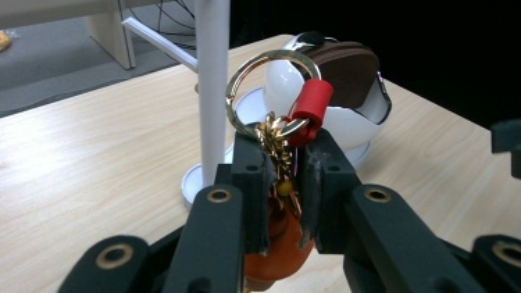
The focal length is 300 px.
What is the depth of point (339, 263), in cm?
24.8
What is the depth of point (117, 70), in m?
1.732
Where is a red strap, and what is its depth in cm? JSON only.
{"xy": [311, 102], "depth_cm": 9.6}
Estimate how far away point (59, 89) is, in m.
1.530
